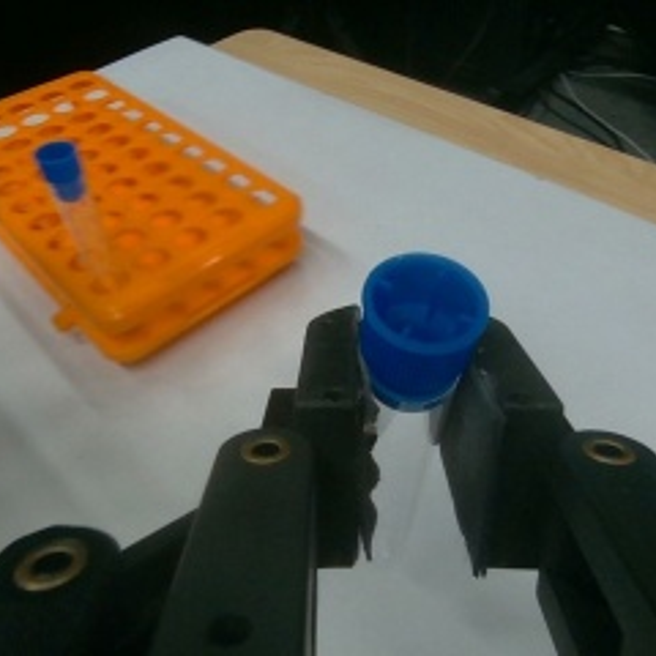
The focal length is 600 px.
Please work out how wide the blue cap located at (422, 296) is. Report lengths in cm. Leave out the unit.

1.6

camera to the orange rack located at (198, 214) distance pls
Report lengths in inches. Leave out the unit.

12.2

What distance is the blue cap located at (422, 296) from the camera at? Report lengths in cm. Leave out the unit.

8.5

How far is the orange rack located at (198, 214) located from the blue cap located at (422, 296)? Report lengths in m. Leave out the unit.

0.249

